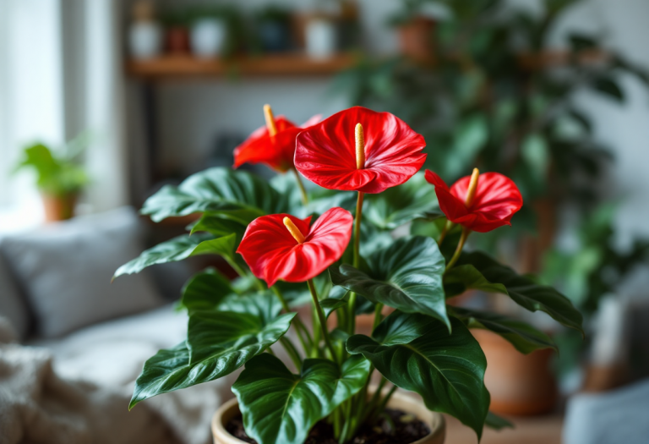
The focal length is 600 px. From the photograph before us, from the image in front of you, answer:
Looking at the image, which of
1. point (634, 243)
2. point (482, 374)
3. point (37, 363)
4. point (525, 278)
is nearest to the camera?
point (482, 374)

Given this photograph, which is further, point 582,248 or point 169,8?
point 169,8

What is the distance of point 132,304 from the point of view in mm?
2109

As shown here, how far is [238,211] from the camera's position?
76 cm

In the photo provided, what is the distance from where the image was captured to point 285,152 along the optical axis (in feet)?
2.76

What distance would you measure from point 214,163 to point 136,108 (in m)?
0.49

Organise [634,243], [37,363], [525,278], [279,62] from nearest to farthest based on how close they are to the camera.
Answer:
1. [525,278]
2. [37,363]
3. [634,243]
4. [279,62]

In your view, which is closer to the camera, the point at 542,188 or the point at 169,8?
the point at 542,188

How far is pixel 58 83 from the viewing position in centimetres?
248

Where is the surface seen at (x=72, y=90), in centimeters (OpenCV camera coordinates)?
(-110, -57, 260)

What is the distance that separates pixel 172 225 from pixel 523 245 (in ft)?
5.56

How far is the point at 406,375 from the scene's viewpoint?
63 cm

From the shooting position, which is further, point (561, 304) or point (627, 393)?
point (627, 393)

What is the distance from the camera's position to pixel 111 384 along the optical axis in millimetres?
1477

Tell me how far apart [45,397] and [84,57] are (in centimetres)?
191

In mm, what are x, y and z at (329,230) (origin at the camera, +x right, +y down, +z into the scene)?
(6, 9, 605)

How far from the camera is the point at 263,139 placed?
32.2 inches

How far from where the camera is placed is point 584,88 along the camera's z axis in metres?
2.69

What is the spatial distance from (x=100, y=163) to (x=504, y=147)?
181 cm

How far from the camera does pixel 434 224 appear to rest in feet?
2.77

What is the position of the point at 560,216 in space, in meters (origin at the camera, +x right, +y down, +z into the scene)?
(1.11, -0.02, 2.79)

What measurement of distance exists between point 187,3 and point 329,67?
945mm

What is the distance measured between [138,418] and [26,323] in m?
0.84
